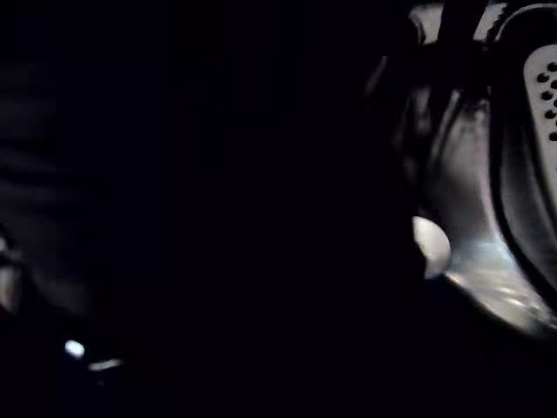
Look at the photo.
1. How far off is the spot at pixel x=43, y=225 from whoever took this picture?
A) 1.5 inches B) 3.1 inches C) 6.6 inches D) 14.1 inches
B)
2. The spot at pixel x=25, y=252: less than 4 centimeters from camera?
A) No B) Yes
A)
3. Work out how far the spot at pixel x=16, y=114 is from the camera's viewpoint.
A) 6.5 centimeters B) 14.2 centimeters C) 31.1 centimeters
A)
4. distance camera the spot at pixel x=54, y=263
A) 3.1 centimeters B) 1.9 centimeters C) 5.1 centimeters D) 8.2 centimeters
D)
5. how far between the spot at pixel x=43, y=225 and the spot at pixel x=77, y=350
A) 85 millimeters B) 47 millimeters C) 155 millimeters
B)
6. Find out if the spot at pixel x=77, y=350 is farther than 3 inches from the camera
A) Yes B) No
A)
